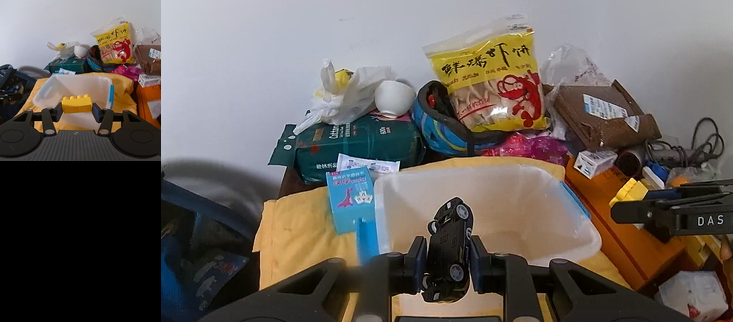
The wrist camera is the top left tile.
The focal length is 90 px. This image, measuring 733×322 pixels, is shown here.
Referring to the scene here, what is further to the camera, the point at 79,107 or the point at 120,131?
the point at 79,107

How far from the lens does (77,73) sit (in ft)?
1.993

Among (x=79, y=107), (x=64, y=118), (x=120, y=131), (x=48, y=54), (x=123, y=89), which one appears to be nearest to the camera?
(x=120, y=131)

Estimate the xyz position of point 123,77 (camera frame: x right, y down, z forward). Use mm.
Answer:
(208, -14, 412)

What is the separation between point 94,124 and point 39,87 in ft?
1.347

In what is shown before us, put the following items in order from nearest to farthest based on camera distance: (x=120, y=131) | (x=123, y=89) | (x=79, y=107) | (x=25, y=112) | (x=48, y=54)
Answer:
(x=120, y=131), (x=25, y=112), (x=79, y=107), (x=123, y=89), (x=48, y=54)

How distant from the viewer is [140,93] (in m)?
0.372

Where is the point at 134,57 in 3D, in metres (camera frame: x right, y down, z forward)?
(0.299, -0.131, 0.437)

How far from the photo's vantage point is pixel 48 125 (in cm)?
6.1

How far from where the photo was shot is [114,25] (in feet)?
1.585

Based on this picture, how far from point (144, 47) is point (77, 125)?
0.501 m

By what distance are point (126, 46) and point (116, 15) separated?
23.7cm

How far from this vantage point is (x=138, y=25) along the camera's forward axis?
0.437m

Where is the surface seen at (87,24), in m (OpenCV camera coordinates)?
(0.050, -0.391, 0.564)

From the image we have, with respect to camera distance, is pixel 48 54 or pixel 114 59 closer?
pixel 114 59

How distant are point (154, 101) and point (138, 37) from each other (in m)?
0.369

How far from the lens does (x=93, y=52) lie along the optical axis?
57.7 centimetres

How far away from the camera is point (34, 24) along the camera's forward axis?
2.087 feet

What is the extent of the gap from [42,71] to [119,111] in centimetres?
90.5

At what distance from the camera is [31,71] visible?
1.032 metres

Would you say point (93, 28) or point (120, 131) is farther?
point (93, 28)

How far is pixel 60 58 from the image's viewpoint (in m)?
0.710

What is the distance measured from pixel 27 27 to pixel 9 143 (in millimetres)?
946
